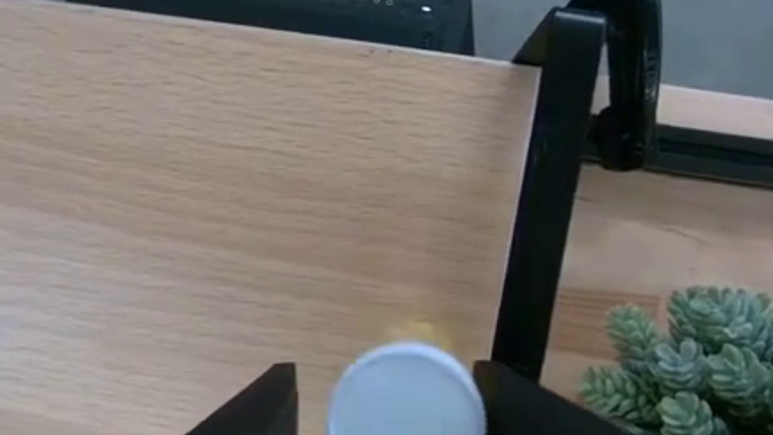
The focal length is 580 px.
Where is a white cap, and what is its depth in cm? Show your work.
Position in the image: (405, 412)
Edges: (328, 423), (485, 423)
Span in pixels = 485 - 328 = 157 px
Actual span ≈ 2.4 cm
Distance from the camera = focal length · actual span / span in pixels = 580 · 2.4 / 157 = 8.9 cm
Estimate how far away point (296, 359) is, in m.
0.157
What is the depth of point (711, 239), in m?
0.286
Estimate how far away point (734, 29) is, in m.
1.027
